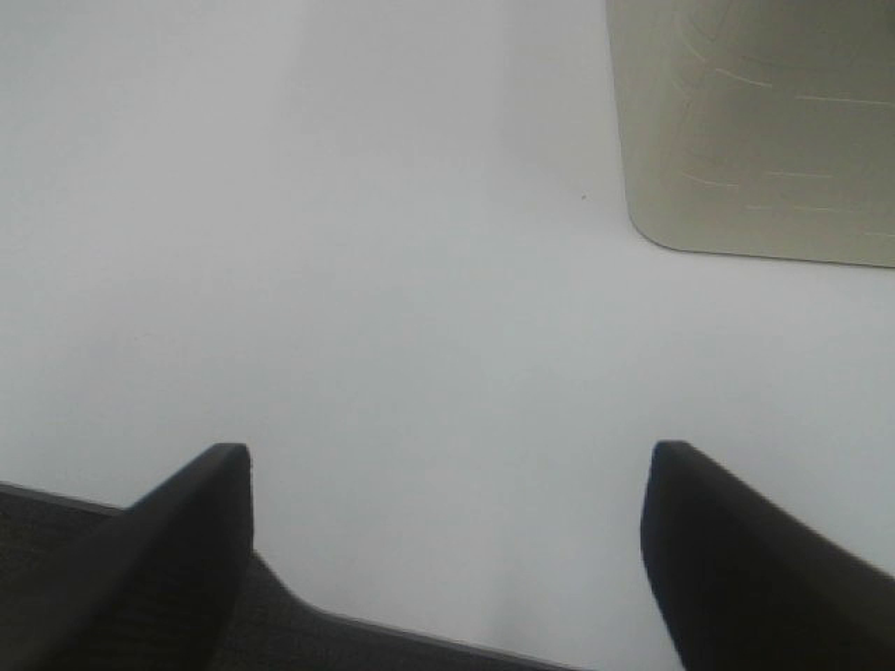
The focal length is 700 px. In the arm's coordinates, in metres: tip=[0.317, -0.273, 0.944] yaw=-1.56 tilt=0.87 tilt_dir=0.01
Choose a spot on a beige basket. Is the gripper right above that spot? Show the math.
Beige basket: at (755, 126)
Going straight down, the gripper lands at: (437, 620)
Offset right in the image ≈ 0.146 m
Offset up in the image ≈ 0.202 m
Image right, in the arm's axes = (cos(yaw), sin(yaw)) = (cos(-1.56), sin(-1.56)) = (0.011, -1.000)
Image up, in the arm's axes = (-sin(yaw), cos(yaw)) = (1.000, 0.011)
Move = offset right * image right + offset up * image up = 0.146 * (0.011, -1.000) + 0.202 * (1.000, 0.011) = (0.204, -0.144) m
Goal = tip + move = (0.317, -0.273) + (0.204, -0.144) = (0.521, -0.417) m
Distance to move = sqrt(0.204^2 + (-0.144)^2) = 0.250 m
Lined up (within 0.02 m)? 0.250 >= 0.02, so no
